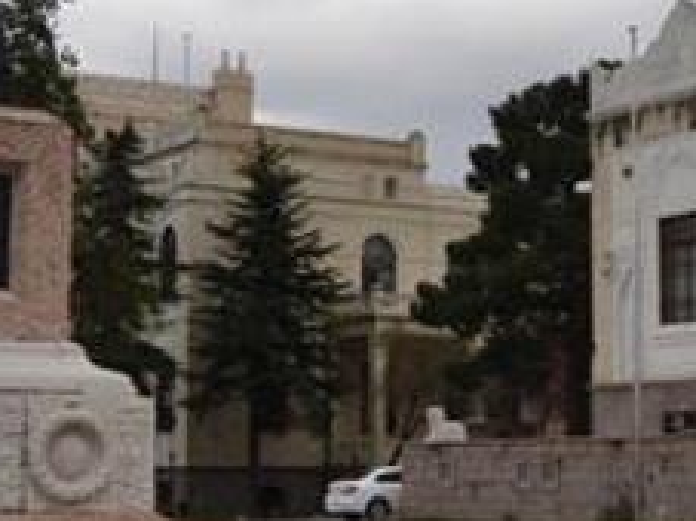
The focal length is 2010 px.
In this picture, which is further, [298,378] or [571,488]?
[298,378]

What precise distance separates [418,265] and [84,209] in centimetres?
1695

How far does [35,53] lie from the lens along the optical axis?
35.9m

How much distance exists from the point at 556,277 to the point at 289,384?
8372mm

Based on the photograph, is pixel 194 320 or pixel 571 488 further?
pixel 194 320

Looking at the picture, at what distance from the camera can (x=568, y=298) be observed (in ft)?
161

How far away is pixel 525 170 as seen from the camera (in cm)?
5037

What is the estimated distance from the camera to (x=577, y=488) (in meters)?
37.2

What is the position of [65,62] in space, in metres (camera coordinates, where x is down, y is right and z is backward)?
(-3.70, -5.27, -37.87)

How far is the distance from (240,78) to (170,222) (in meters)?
6.58

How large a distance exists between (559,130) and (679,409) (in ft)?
34.2

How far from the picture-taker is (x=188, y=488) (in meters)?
55.6

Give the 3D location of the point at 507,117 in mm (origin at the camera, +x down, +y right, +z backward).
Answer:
(-3607, 4042, -50700)

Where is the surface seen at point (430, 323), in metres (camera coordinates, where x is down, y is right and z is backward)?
(1.57, 2.08, -50.12)

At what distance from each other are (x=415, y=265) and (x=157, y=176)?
8.91 meters

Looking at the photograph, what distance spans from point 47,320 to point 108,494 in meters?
1.43

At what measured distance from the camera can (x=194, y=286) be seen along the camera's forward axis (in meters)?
56.5

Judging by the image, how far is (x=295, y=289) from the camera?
2108 inches

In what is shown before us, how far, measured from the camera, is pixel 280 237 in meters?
53.9

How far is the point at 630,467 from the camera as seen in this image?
118ft
